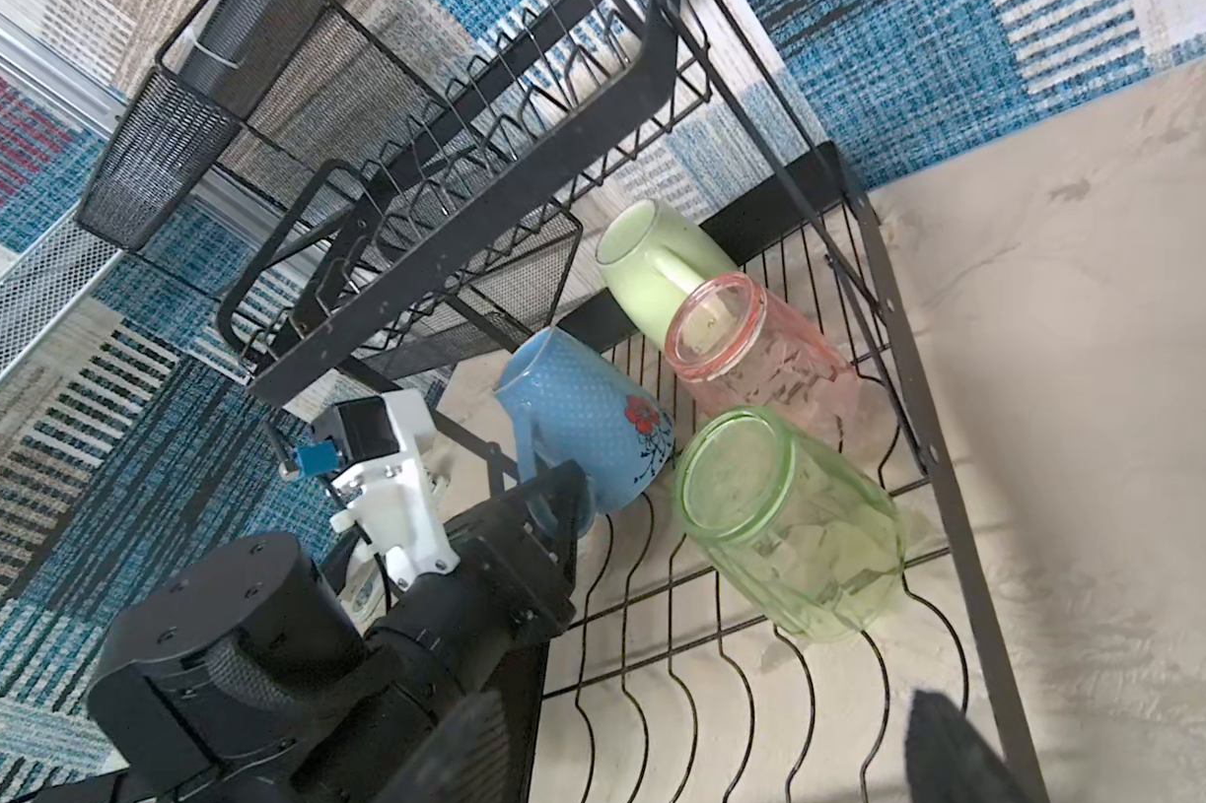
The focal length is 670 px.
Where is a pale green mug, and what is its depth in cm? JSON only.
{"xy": [657, 257], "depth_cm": 43.0}
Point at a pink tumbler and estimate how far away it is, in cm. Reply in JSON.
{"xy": [748, 352], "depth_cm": 34.3}
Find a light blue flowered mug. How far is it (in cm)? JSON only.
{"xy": [585, 418], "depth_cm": 41.5}
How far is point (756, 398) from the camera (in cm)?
35.6
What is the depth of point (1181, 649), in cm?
25.4
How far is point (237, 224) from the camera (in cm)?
77.7
